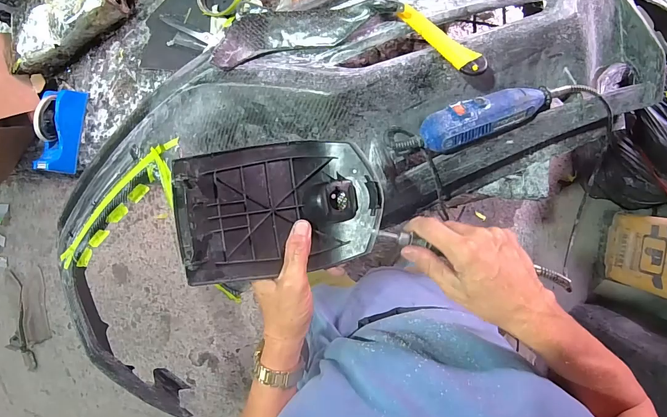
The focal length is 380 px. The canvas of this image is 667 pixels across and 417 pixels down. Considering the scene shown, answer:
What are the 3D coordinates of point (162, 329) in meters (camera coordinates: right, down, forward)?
(-0.736, 0.501, 1.443)

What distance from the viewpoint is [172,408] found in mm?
815

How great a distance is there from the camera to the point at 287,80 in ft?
1.435

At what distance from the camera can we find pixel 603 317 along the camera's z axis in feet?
4.041

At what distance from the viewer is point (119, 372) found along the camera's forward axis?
0.604 m

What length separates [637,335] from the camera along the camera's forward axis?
3.202 feet

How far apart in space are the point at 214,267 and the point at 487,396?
25.1 centimetres

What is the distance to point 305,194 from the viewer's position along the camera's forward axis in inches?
14.13

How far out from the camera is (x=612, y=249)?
1.315 metres

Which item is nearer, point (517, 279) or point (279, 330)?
point (517, 279)

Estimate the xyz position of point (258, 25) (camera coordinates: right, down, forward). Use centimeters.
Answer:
(-10.2, -24.6, 45.9)

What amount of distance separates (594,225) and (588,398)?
1525mm

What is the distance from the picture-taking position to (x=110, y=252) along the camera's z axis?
143.4 centimetres

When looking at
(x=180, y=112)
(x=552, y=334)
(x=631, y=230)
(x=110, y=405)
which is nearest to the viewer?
(x=552, y=334)

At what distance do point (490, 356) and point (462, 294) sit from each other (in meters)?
0.084

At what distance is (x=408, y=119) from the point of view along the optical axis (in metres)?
0.468

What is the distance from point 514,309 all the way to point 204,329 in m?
1.391

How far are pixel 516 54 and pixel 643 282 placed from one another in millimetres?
1275

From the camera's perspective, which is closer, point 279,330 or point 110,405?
point 279,330

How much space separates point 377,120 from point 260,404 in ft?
1.150

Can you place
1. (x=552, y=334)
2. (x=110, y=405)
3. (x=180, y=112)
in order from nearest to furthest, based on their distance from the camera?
1. (x=552, y=334)
2. (x=180, y=112)
3. (x=110, y=405)

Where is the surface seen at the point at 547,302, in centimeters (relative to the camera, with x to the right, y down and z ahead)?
(19.2, 8.2, 29.6)
